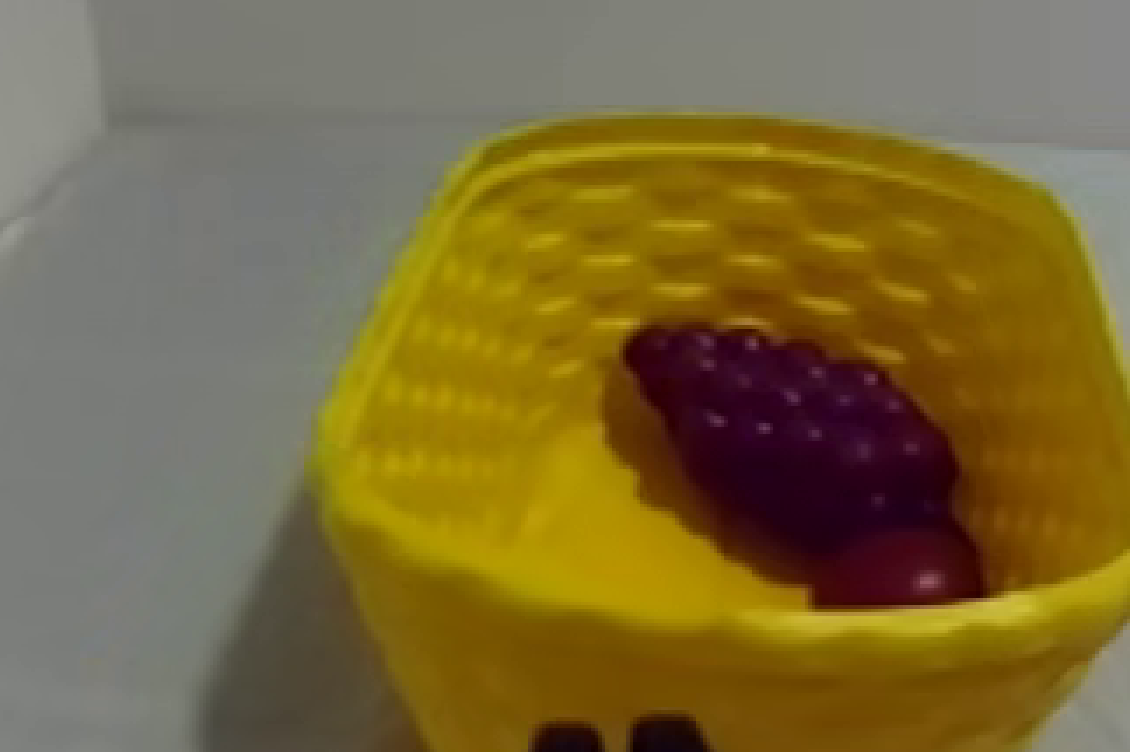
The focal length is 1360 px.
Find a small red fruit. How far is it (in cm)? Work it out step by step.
Position in the image: (893, 568)
Edges: (812, 572), (976, 563)
Size in pixels = √((976 − 812)² + (572 − 563)²) = 164 px
Real size ≈ 4.4 cm
Distance = focal length × real size / size in pixels = 1360 × 4.4 / 164 = 36.5 cm
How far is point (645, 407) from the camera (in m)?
0.454
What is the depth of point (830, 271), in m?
0.435
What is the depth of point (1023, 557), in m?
0.340
